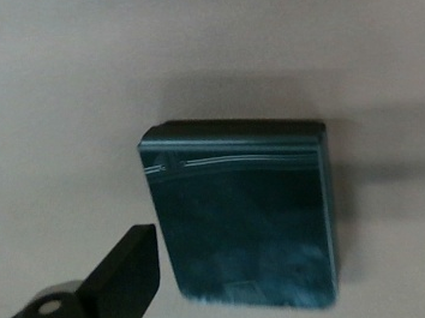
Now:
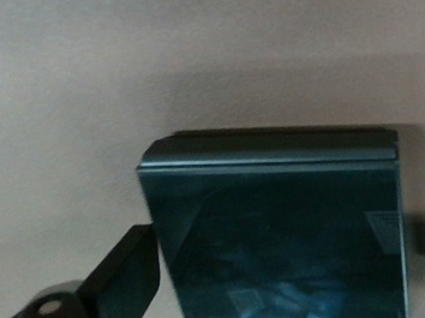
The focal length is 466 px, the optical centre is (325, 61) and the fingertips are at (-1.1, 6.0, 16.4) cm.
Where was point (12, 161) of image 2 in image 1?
[42, 139]
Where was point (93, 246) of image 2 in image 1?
[101, 207]
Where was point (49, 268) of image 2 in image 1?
[67, 223]
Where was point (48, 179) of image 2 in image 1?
[69, 154]
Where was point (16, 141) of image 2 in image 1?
[46, 124]
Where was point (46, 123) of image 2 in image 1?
[69, 112]
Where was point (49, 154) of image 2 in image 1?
[71, 135]
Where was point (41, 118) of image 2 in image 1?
[66, 108]
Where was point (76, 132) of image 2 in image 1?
[91, 120]
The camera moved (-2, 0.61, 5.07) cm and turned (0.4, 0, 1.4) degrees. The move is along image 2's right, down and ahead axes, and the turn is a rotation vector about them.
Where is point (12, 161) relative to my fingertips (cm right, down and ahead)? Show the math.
Match in image 1: (42, 139)
Lens distortion: small
Corrected for the turn = (42, 139) rotated by (-0.4, 0, -1.4) degrees = (44, 149)
Disparity in x = 44 - 12 = 32 px
Pixels from centre = 44 - 325 = -281 px
Depth = (focal length × move right - pixels from centre × move ahead) / disparity = (466 × (-2) - (-281) × 5.07) / 32 = (-932 - (-1424.67)) / 32 = 492.67 / 32 = 15.4 cm
Right of the camera = (x - centre x) × depth / focal length = (12 - 325) × 15.4 / 466 = -10.3 cm
Down from the camera = (y - centre y) × depth / focal length = (161 - 61) × 15.4 / 466 = 3.3 cm
Offset = (right, down, depth) - fingertips = (-10.3, 3.3, 15.4) - (-1.1, 6.0, 16.4) = (-9.2, -2.7, -1.0) cm
Would the fingertips close on that exact spot? no
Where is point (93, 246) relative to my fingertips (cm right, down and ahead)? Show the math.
Match in image 1: (101, 207)
Lens distortion: small
Corrected for the turn = (101, 207) rotated by (-0.4, 0, -1.4) degrees = (104, 216)
Disparity in y = 216 - 246 = -30 px
Pixels from centre = 216 - 61 = 155 px
Depth = (focal length × move down - pixels from centre × move ahead) / disparity = (466 × 0.61 - 155 × 5.07) / (-30) = (284.26 - 785.85) / (-30) = -501.59 / (-30) = 16.7 cm
Right of the camera = (x - centre x) × depth / focal length = (93 - 325) × 16.7 / 466 = -8.3 cm
Down from the camera = (y - centre y) × depth / focal length = (246 - 61) × 16.7 / 466 = 6.6 cm
Offset = (right, down, depth) - fingertips = (-8.3, 6.6, 16.7) - (-1.1, 6.0, 16.4) = (-7.2, 0.6, 0.3) cm
Would the fingertips close on that exact spot? no
